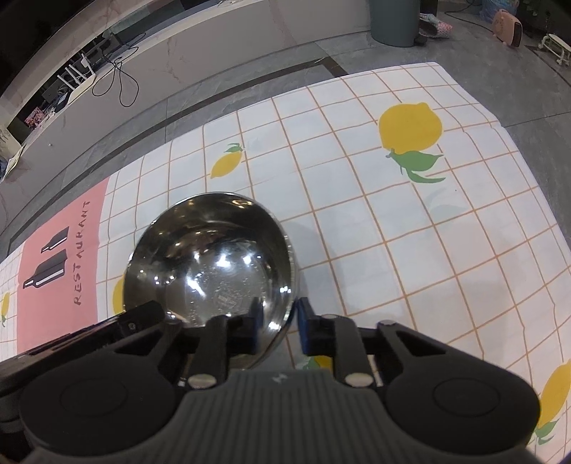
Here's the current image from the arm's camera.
The depth of the spot at 72,179 is 1096 mm.
Taking depth into account, the spot at 85,76 and the spot at 72,179 are 567 mm apart.
Along the camera's viewing axis, the spot at 425,39 is 875 mm out.
Depth comparison of the spot at 360,113 and the spot at 392,269: the farther is the spot at 360,113.
By my estimate, the spot at 466,177 is 212 mm from the camera.
